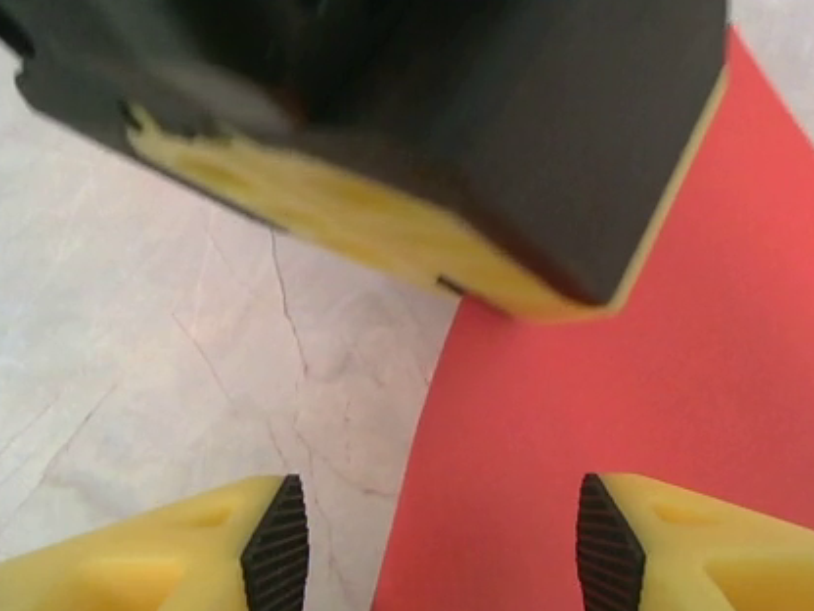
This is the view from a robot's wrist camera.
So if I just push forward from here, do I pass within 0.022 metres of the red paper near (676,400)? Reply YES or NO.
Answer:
NO.
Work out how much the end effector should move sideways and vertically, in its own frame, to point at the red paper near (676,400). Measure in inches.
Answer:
Right: 1.8 inches / down: 1.0 inches.
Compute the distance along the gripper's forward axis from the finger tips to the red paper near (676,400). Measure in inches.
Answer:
~2.1 inches.
